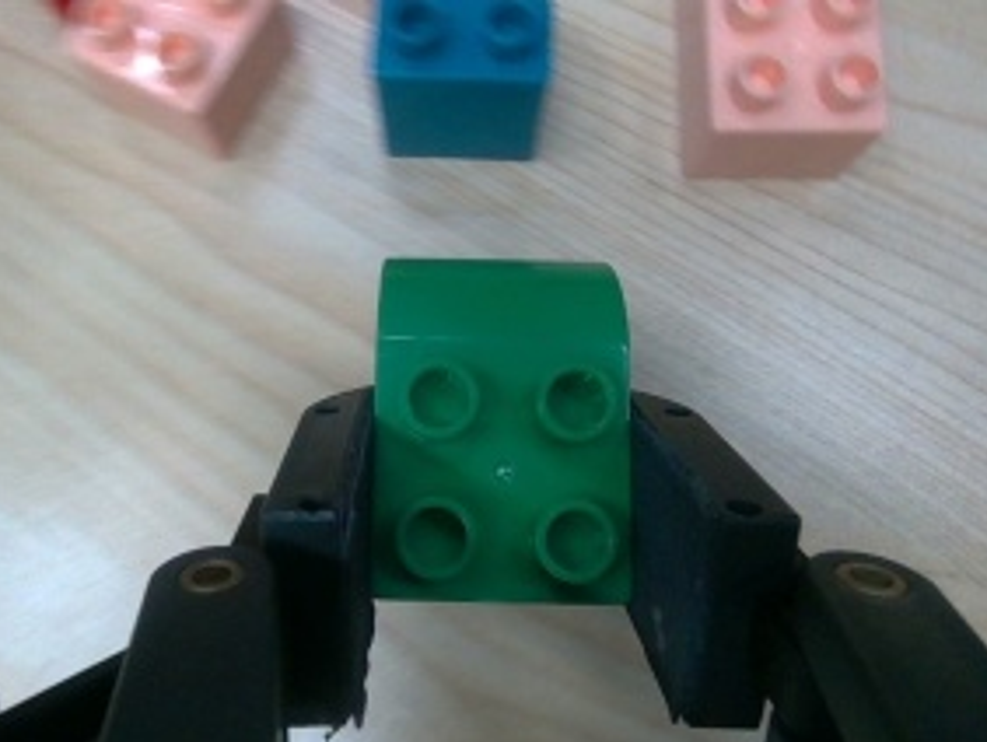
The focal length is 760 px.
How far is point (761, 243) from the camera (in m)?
0.154
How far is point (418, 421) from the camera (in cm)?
9.1
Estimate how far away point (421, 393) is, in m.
0.092
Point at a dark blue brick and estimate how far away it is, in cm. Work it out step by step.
Location: (463, 61)
Endpoints: (376, 80), (547, 80)
Apparent size = 547 - 376 = 171 px
Real size ~ 3.0 cm
Depth = focal length * real size / apparent size = 760 * 3.0 / 171 = 13.3 cm
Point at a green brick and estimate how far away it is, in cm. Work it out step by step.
Location: (505, 344)
Endpoints: (379, 430), (628, 430)
Apparent size = 628 - 379 = 249 px
Real size ~ 3.0 cm
Depth = focal length * real size / apparent size = 760 * 3.0 / 249 = 9.2 cm
